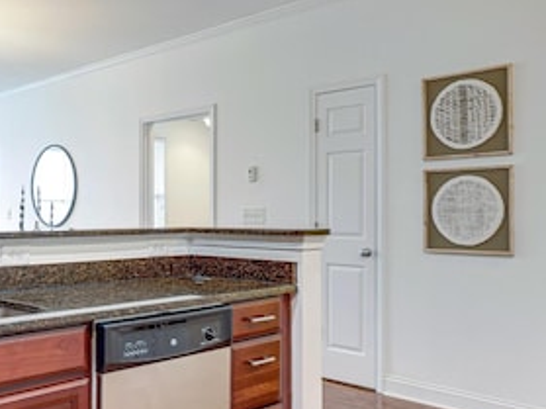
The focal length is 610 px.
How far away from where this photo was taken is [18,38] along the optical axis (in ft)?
16.4

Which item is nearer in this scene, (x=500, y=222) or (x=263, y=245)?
(x=263, y=245)

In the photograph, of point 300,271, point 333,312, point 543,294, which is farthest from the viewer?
point 333,312

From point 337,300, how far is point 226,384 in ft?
6.93

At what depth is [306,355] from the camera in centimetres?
261

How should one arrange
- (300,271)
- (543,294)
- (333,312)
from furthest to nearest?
1. (333,312)
2. (543,294)
3. (300,271)

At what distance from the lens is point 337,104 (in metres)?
4.38

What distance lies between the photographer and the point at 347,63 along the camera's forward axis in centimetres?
432

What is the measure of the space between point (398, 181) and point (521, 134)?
742 mm

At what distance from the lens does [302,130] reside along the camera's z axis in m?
4.55

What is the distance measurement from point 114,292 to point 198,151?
4.98 m

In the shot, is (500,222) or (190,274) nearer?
(190,274)

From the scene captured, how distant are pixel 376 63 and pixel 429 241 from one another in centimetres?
120

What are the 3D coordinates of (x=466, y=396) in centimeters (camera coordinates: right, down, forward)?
(110, 113, 379)

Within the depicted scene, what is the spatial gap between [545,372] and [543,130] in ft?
4.26

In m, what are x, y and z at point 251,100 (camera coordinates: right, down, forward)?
(-0.19, -0.81, 4.86)

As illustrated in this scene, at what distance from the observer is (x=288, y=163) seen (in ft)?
15.2

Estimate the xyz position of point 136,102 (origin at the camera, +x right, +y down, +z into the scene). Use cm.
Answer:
(-132, -97, 577)

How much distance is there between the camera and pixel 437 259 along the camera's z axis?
12.8 feet

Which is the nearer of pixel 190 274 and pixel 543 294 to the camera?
pixel 190 274

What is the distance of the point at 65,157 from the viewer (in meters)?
6.47

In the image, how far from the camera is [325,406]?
12.5 ft

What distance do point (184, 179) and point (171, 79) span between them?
1703 millimetres
